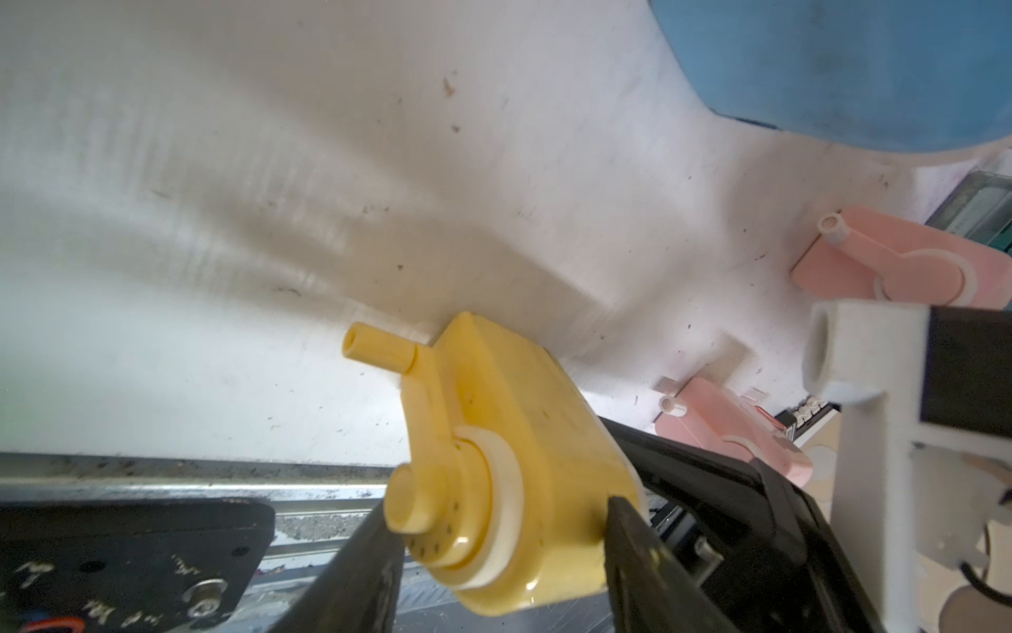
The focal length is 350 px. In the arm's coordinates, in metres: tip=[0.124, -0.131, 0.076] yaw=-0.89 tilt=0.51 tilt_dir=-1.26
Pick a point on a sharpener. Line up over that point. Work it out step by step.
Sharpener: pixel (515, 437)
Where the gripper would land: (505, 515)
Offset right in the image: about 0.007 m
Offset up in the image: about 0.020 m
Image right, in the arm's axes = (cos(yaw), sin(yaw)) = (cos(-0.89), sin(-0.89)) = (0.629, -0.777)
Image up, in the arm's axes = (-sin(yaw), cos(yaw)) = (0.777, 0.629)
Move = offset right * image right + offset up * image up = 0.007 * (0.629, -0.777) + 0.020 * (0.777, 0.629) = (0.020, 0.007) m
Goal = tip + move = (0.124, -0.131) + (0.020, 0.007) = (0.144, -0.124) m
Distance to move = sqrt(0.020^2 + 0.007^2) = 0.021 m
Lined up already (within 0.02 m)? 0.021 >= 0.02, so no
